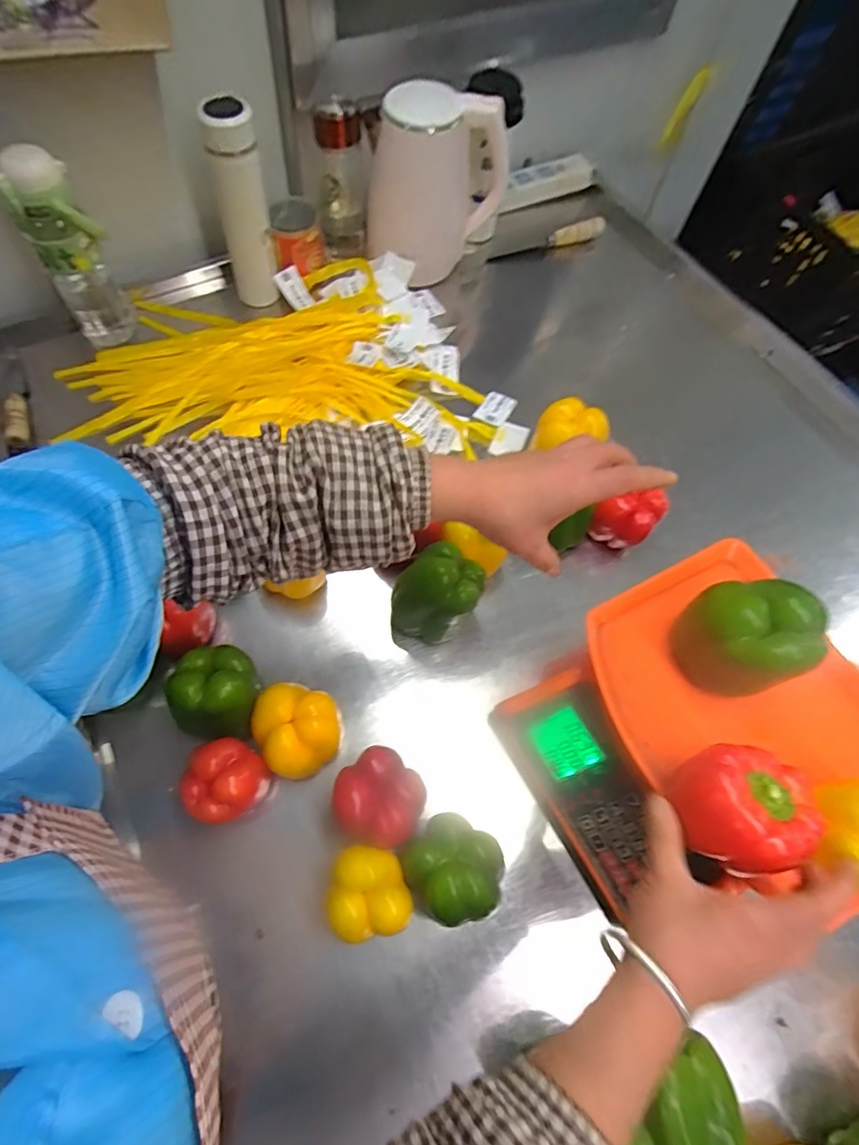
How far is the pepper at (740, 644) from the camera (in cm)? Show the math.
Opposite edges: (670, 637), (828, 637)
Physical size ≈ 12.7 cm
Apparent size = 828 − 670 = 158 px
Focal length ≈ 510 px
Depth = focal length × physical size ÷ apparent size = 510 × 12.7 ÷ 158 = 41.0 cm
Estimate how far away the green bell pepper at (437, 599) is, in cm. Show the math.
Opposite edges: (470, 559), (394, 638)
Physical size ≈ 11.8 cm
Apparent size = √((470 − 394)² + (638 − 559)²) = 110 px
Depth = focal length × physical size ÷ apparent size = 510 × 11.8 ÷ 110 = 54.7 cm
